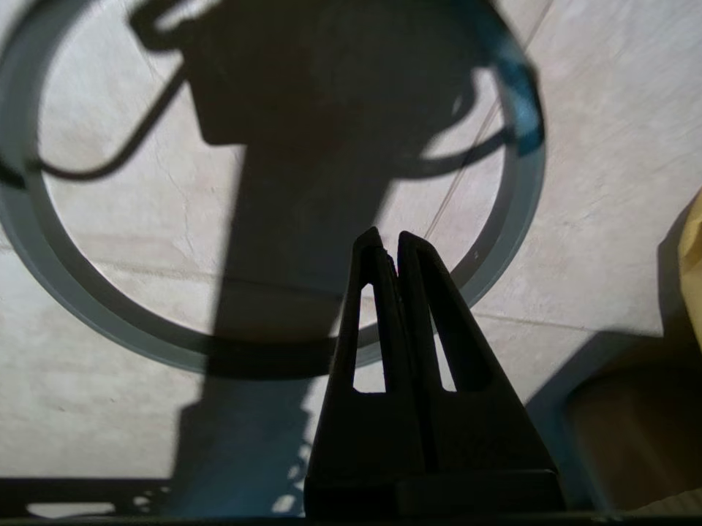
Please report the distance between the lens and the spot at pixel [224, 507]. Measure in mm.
473
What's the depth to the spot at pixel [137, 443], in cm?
37.1
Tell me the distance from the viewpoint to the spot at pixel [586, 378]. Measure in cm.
41.4
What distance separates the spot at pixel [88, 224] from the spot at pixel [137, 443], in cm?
21.6
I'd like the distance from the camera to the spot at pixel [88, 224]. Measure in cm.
23.2
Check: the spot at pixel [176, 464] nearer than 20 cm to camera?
nope
